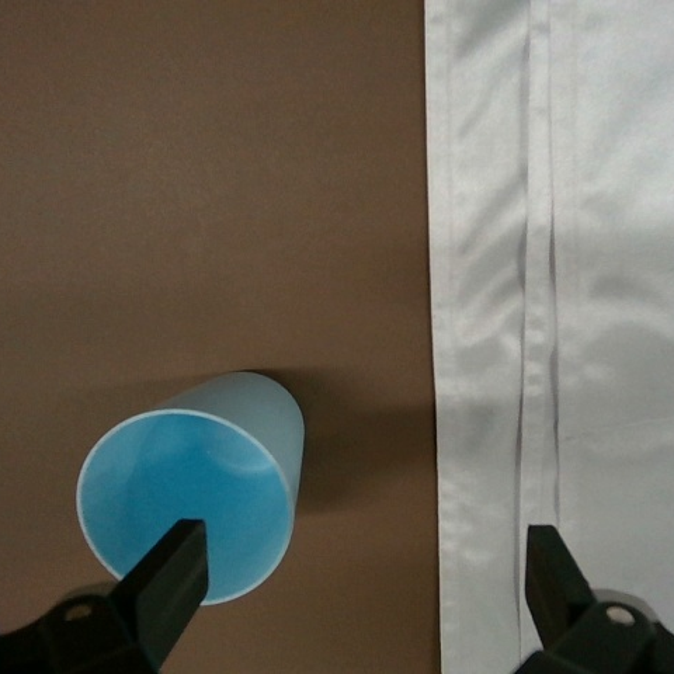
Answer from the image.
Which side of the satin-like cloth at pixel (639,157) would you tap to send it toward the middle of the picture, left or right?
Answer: Right.
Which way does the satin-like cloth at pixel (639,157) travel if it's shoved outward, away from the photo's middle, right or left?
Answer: Right.
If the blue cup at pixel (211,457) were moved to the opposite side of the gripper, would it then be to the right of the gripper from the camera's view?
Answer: Yes.
